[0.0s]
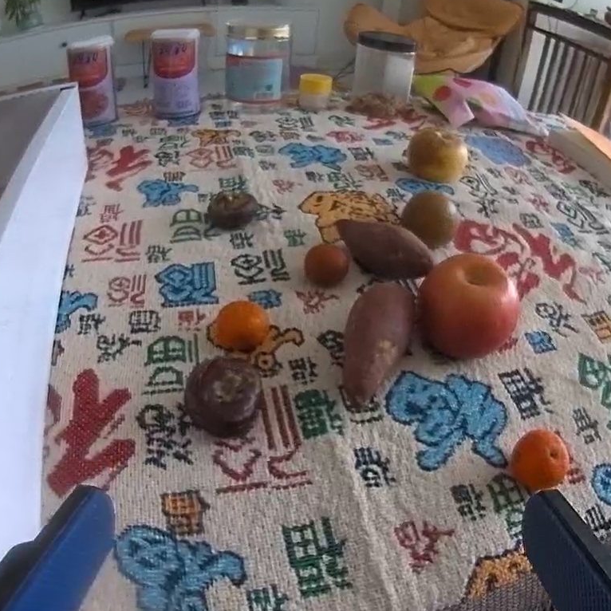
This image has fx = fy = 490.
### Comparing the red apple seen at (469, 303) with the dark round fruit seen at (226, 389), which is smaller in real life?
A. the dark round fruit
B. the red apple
A.

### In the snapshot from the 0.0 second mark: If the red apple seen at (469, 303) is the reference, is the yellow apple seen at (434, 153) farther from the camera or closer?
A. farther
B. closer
A.

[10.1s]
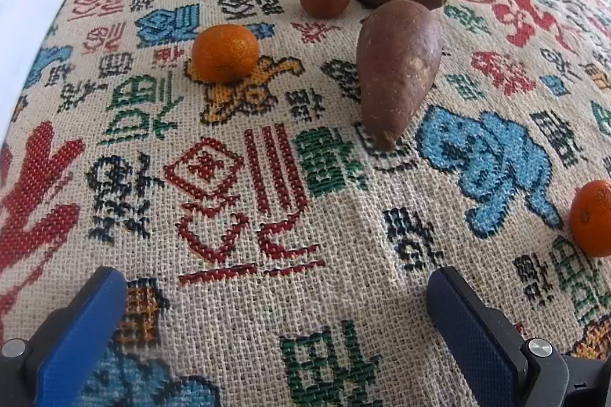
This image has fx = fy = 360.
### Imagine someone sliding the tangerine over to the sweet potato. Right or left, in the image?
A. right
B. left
A.

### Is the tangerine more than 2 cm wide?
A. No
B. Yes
B.

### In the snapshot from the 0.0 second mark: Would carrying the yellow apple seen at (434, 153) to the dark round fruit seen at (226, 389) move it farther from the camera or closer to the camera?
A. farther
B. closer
B.

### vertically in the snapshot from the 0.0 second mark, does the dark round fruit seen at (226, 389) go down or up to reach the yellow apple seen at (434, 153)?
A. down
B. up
B.

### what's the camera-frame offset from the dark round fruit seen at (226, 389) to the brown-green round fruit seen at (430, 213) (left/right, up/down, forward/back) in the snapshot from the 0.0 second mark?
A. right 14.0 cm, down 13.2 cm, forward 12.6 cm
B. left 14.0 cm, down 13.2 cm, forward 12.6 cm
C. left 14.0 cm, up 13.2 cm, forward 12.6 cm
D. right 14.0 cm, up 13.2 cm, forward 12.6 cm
D.

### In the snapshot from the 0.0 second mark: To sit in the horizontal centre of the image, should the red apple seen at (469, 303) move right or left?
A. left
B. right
A.

